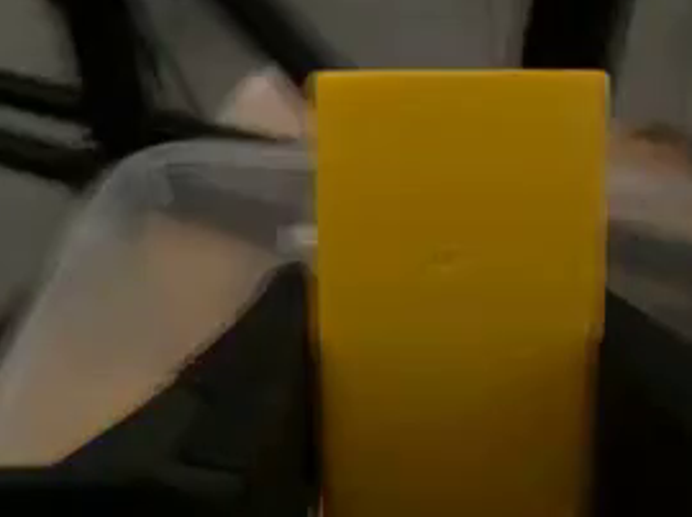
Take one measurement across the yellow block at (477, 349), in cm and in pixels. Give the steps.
Physical size ≈ 3.0 cm
Opposite edges: (313, 349), (598, 349)
Size in pixels = 598 - 313 = 285 px
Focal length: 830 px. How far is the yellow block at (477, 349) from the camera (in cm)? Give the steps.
Distance = focal length · physical size / size in pixels = 830 · 3.0 / 285 = 8.7 cm
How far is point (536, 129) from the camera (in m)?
0.085
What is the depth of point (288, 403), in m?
0.074
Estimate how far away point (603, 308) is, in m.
0.093
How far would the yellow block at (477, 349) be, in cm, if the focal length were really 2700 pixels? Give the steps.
Distance = focal length · physical size / size in pixels = 2700 · 3.0 / 285 = 28.4 cm
